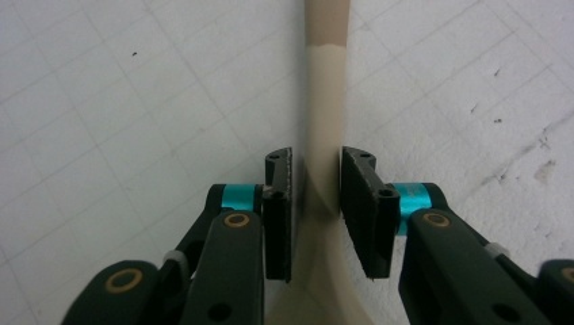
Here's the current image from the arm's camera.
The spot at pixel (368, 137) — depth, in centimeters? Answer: Roughly 11.4 cm
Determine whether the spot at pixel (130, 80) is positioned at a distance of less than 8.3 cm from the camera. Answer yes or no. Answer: No
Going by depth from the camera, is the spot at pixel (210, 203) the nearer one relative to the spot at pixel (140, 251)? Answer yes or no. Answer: Yes
